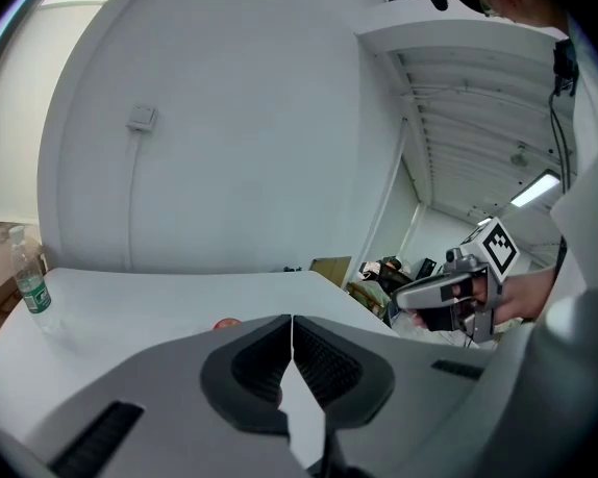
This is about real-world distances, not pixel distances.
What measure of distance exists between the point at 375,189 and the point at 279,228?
1.110m

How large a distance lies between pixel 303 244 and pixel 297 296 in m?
0.447

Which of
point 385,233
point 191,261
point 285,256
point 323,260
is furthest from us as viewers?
point 385,233

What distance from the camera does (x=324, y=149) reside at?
2.616 feet

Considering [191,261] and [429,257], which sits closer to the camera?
[191,261]

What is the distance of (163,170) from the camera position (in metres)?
0.381

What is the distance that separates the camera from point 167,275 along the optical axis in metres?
0.424

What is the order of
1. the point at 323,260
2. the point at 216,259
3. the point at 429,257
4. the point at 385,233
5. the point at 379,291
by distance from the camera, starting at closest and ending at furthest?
the point at 216,259 → the point at 323,260 → the point at 379,291 → the point at 385,233 → the point at 429,257

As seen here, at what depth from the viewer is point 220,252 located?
62.6cm

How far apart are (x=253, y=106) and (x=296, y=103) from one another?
0.709 feet

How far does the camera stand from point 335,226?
114.9cm

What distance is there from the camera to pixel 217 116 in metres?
0.421

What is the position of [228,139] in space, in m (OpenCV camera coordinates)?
(-0.250, -0.363, 0.482)

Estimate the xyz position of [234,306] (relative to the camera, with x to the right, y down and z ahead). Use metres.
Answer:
(-0.189, 0.201, 0.420)

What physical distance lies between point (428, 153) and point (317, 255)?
2808 mm

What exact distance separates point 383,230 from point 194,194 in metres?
2.777

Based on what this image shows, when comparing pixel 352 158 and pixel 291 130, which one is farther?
pixel 352 158

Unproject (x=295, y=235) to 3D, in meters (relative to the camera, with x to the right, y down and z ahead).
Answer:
(-0.021, -0.018, 0.899)

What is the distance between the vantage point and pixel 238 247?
67.7 centimetres

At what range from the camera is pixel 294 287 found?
624 millimetres

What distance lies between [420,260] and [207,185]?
5619 mm

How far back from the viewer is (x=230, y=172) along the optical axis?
53.8 centimetres

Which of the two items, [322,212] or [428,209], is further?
[428,209]
